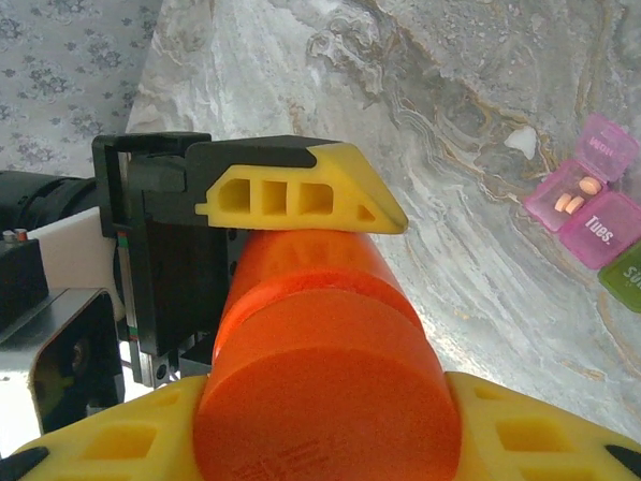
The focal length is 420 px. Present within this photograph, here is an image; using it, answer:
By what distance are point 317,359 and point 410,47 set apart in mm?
319

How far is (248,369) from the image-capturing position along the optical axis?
0.067 m

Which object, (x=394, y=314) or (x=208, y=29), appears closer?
(x=394, y=314)

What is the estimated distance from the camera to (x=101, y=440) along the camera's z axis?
6.5 cm

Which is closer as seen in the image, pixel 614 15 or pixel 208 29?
pixel 614 15

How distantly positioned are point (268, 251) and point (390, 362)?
0.057 m

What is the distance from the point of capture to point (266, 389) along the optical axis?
0.224ft

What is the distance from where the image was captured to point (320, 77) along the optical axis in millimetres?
389

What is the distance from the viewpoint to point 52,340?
92mm

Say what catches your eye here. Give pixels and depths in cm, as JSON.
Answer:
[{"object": "white pill", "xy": [589, 186], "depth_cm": 23.6}]

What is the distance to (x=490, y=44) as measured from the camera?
0.943ft

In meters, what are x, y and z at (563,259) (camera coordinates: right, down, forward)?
(0.152, 0.012, 0.261)

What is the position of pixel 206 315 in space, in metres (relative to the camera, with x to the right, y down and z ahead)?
(-0.047, 0.031, 0.171)

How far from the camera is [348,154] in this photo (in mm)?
136

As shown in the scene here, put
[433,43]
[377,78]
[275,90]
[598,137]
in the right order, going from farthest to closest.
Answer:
1. [275,90]
2. [377,78]
3. [433,43]
4. [598,137]

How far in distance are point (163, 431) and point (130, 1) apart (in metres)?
0.700

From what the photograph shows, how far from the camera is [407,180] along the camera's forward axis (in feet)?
1.089

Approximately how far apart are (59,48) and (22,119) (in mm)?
117
